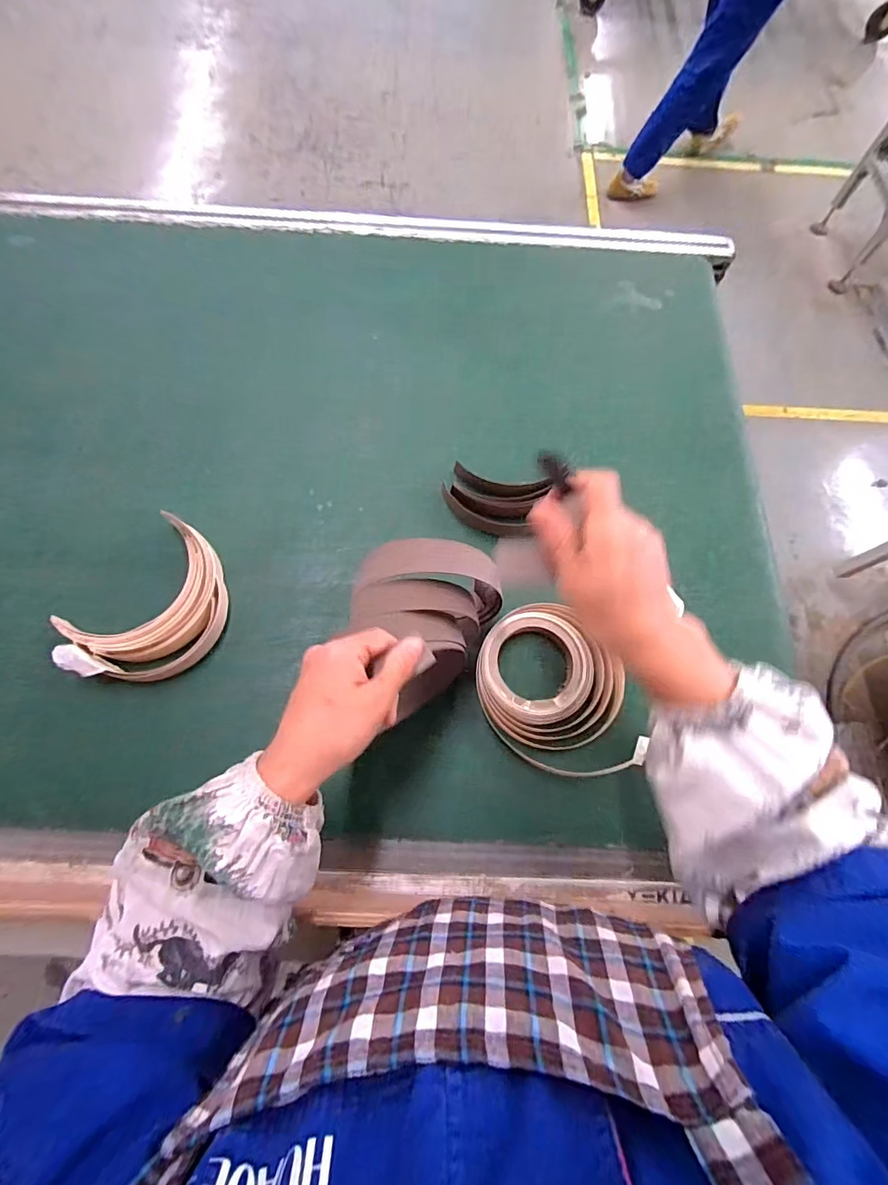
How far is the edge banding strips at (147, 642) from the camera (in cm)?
48.3
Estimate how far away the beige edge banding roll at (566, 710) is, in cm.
47.1
